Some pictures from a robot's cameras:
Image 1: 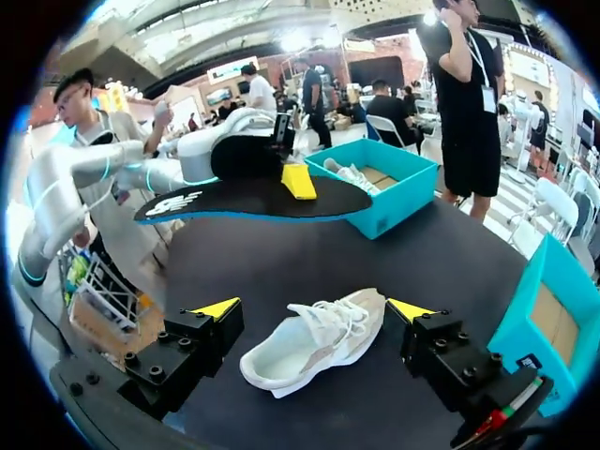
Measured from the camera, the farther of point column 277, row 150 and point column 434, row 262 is point column 434, row 262.
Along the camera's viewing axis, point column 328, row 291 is 432 millimetres out.
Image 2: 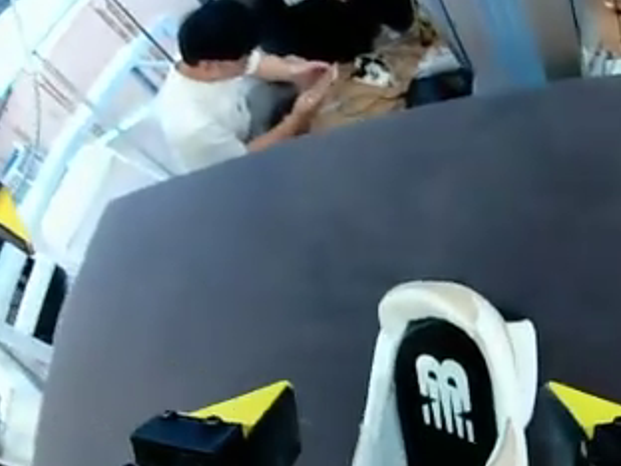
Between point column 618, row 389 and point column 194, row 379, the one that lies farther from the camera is point column 194, row 379.
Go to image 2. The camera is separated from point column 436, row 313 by 217 millimetres.
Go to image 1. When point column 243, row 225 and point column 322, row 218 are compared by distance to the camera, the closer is point column 322, row 218.
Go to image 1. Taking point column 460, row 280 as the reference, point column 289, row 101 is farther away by 2649 millimetres.
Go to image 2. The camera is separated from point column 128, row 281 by 686 millimetres.
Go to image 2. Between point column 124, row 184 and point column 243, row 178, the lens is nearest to point column 243, row 178.
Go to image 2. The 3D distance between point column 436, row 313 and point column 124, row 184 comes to 1577 millimetres.
